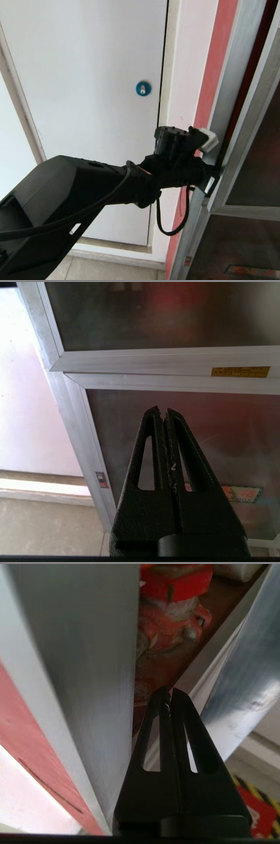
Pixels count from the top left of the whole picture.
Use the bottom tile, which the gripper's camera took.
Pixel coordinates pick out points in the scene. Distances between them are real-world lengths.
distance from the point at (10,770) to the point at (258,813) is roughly 1.20 m
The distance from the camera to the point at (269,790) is 1.27 m.
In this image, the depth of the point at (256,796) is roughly 1.24 m.
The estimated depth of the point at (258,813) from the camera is 1.20 m.
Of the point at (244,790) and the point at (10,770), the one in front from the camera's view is the point at (10,770).
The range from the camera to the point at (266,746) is 1.12 m.
